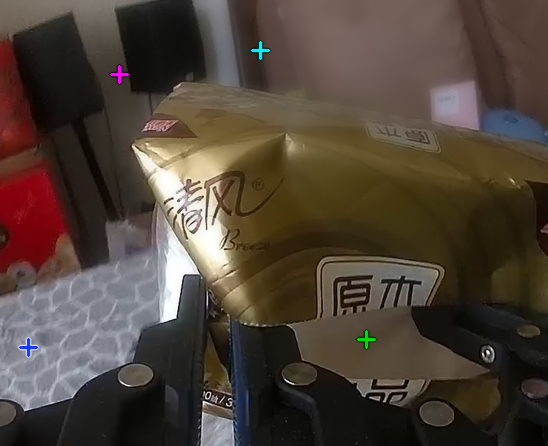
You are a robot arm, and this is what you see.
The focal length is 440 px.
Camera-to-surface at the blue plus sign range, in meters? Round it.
0.35
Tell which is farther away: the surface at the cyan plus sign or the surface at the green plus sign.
surface at the cyan plus sign
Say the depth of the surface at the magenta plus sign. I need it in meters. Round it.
1.07
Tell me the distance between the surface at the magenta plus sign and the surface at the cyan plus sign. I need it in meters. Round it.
0.38
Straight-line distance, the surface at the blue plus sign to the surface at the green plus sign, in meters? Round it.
0.34
